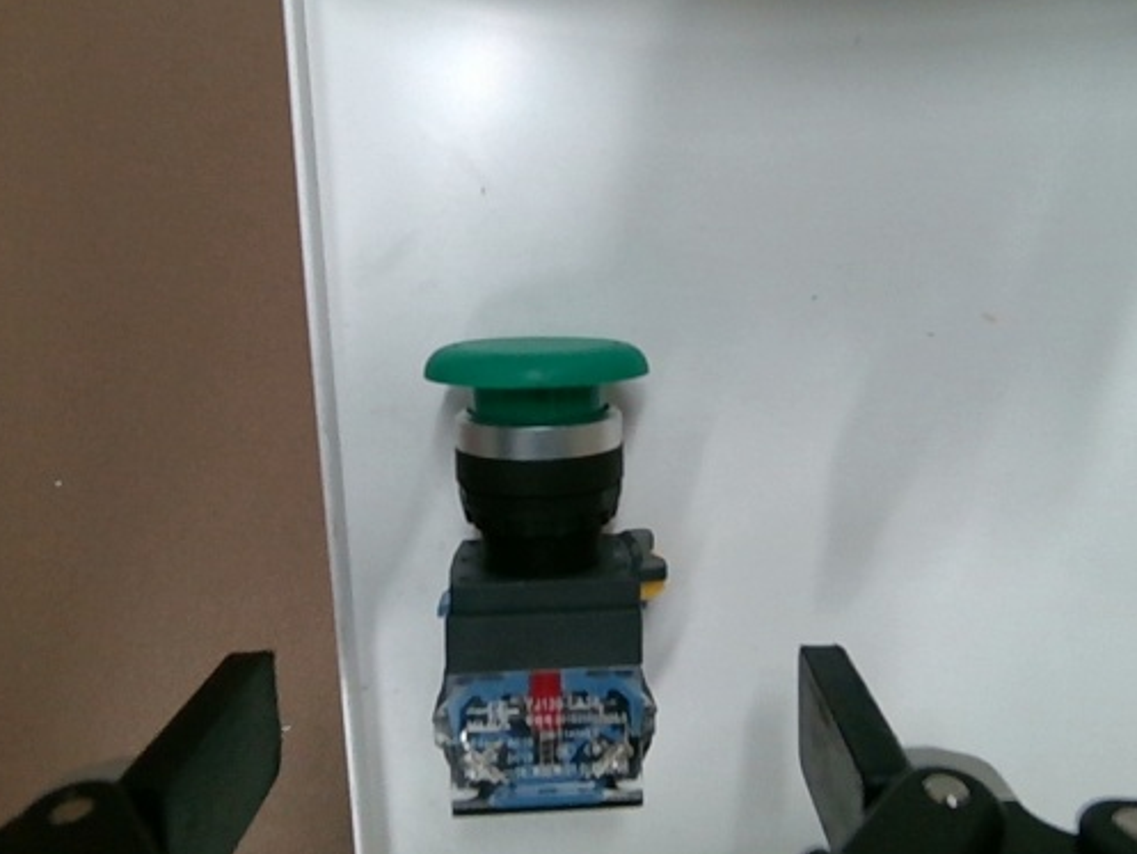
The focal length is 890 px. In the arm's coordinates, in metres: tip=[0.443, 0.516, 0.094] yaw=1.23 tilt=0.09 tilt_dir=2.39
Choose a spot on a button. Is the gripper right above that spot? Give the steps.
Button: at (534, 548)
Spot straight below the gripper: (537, 665)
Error right in the picture ~ 0.001 m
Error up in the picture ~ 0.027 m
Picture right, in the arm's axes = (cos(yaw), sin(yaw)) = (cos(1.23), sin(1.23)) = (0.334, 0.942)
Picture up, in the arm's axes = (-sin(yaw), cos(yaw)) = (-0.942, 0.334)
Move = error right * picture right + error up * picture up = 0.001 * (0.334, 0.942) + 0.027 * (-0.942, 0.334) = (-0.025, 0.010) m
Target = tip + move = (0.443, 0.516) + (-0.025, 0.010) = (0.418, 0.526) m
Distance to move = sqrt((-0.025)**2 + 0.010**2) = 0.027 m
Lined up (within 0.02 m)? 0.027 >= 0.02, so no
